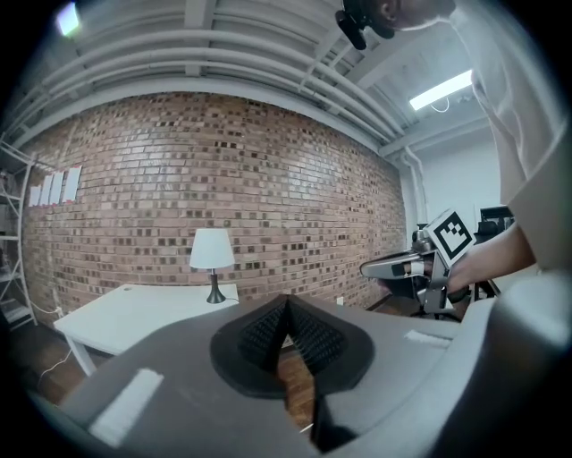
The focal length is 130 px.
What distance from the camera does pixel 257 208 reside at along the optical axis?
3.189 ft

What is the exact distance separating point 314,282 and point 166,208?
1276 millimetres

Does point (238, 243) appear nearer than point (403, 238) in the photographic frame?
Yes

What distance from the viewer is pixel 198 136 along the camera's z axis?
800 millimetres

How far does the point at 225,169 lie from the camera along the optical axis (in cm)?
88.4

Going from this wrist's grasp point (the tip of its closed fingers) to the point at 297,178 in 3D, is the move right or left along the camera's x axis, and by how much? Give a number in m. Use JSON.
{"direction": "right", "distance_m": 0.093}

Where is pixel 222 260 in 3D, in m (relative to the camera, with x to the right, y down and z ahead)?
(-0.277, 0.141, 0.557)

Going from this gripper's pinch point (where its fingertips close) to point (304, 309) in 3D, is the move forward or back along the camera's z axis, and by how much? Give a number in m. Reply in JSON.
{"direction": "back", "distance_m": 0.028}

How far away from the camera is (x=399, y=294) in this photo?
181mm

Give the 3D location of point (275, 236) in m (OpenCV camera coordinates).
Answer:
(-0.075, 0.058, 1.019)

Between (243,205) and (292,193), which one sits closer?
(243,205)

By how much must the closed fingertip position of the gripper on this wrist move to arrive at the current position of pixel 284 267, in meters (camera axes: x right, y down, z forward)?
(-0.016, 0.254, 0.926)

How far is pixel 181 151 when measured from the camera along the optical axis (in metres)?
0.750

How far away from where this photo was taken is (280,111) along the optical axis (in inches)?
43.70

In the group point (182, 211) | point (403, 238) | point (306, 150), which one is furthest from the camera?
point (403, 238)

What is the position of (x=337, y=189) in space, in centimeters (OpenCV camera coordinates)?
(54.2, -41.8, 133.0)

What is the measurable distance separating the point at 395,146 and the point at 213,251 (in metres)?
2.752

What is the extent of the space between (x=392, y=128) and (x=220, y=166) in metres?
2.447

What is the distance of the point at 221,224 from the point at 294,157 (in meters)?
0.849

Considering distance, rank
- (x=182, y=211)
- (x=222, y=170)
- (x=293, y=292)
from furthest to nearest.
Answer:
1. (x=293, y=292)
2. (x=222, y=170)
3. (x=182, y=211)

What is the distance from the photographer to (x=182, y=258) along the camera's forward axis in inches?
29.20

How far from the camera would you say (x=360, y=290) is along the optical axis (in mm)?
1420

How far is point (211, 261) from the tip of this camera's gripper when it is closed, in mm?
532

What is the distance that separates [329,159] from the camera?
1.318 m

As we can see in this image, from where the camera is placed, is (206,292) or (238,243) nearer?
(206,292)

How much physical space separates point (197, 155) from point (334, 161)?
1316 mm

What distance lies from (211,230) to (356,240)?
4.657 feet
